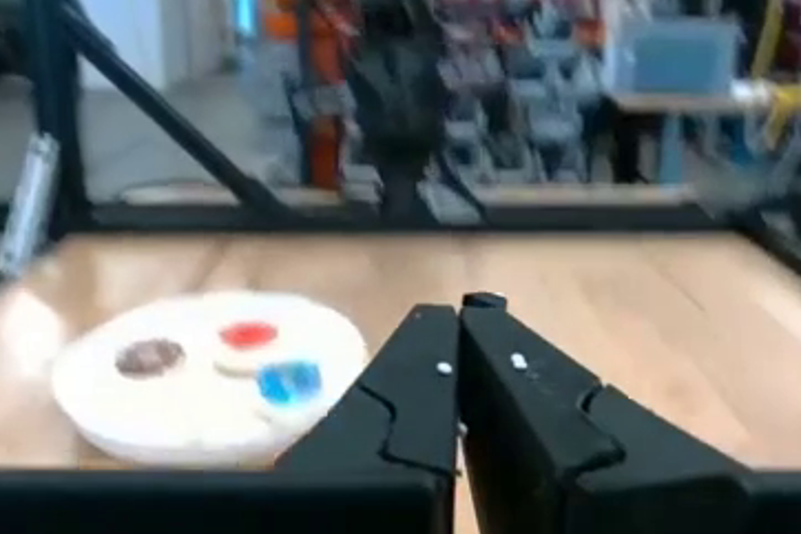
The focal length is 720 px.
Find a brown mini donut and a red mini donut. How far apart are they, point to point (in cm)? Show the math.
Brown mini donut: pixel (151, 357), depth: about 47.6 cm
Red mini donut: pixel (244, 335), depth: about 49.6 cm
Difference in the image plane: about 5.9 cm
Depth difference = 49.6 - 47.6 = 2.0 cm
Straight-line distance = sqrt(difference in the image plane^2 + depth difference^2) = sqrt(5.9^2 + 2.0^2) = 6.2 cm
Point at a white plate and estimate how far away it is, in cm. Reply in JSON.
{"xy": [186, 417], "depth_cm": 42.7}
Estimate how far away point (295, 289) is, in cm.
62.0
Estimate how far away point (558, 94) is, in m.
2.191
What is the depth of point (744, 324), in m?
0.551
